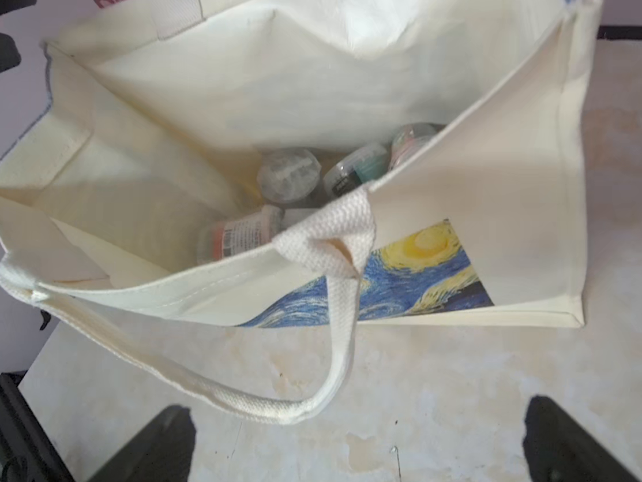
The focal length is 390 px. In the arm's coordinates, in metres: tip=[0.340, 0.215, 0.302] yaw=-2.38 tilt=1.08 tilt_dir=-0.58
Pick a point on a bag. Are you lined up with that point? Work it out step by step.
Bag: at (409, 12)
Where the gripper would land, going straight down: (502, 459)
Gap right in the picture ~ 0.010 m, ignoring height (the point only appears left of the landing spot because of the viewpoint)
Gap up in the picture ~ 0.224 m
Picture right, in the arm's axes = (cos(yaw), sin(yaw)) = (cos(-2.38), sin(-2.38)) = (-0.724, -0.690)
Picture up, in the arm's axes = (-sin(yaw), cos(yaw)) = (0.690, -0.724)
Move = gap right * picture right + gap up * picture up = 0.010 * (-0.724, -0.690) + 0.224 * (0.690, -0.724) = (0.147, -0.169) m
Target = tip + move = (0.340, 0.215) + (0.147, -0.169) = (0.487, 0.046) m
Distance to move = sqrt(0.147**2 + (-0.169)**2) = 0.224 m
Lined up (within 0.02 m)? 0.224 >= 0.02, so no
